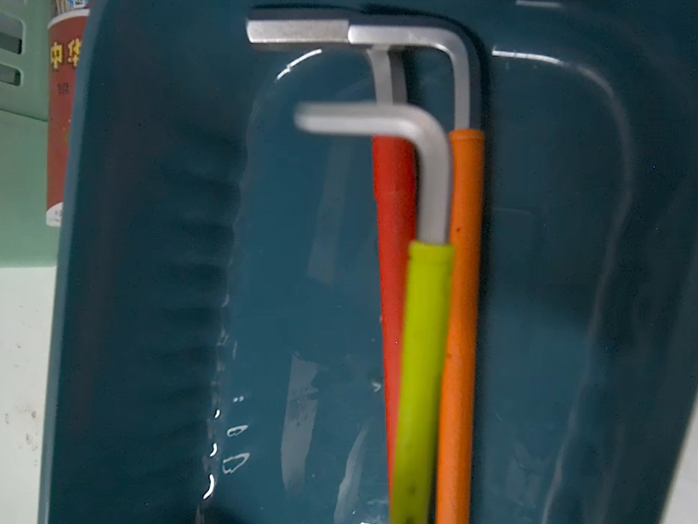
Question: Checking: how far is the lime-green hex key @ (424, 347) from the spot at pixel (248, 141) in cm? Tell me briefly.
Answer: 13.3 centimetres or so.

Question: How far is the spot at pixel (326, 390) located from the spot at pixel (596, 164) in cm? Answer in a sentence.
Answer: The distance is about 11.4 centimetres.

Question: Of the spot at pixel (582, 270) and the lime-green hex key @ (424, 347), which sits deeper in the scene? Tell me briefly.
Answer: Farther: the spot at pixel (582, 270)

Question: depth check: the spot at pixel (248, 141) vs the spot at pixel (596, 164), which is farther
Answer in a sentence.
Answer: That would be the spot at pixel (248, 141).

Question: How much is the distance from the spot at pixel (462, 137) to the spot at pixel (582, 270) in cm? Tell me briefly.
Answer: Roughly 5.1 centimetres.

